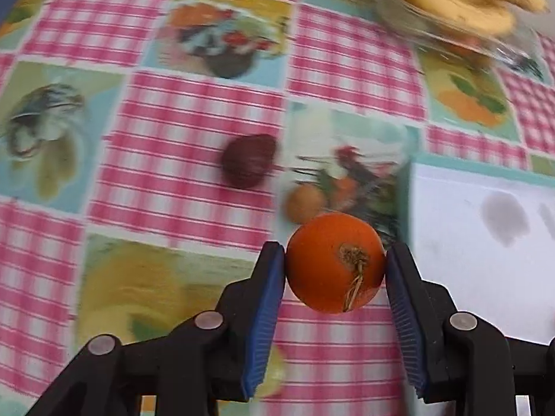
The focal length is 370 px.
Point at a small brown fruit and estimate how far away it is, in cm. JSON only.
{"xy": [306, 200], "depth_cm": 22.7}
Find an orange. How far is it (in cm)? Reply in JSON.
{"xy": [336, 253], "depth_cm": 10.8}
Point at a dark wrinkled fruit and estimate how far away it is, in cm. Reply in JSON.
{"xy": [247, 159], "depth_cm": 22.0}
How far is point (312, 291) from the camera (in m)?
0.107
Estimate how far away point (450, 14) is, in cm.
31.2
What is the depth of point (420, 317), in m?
0.076
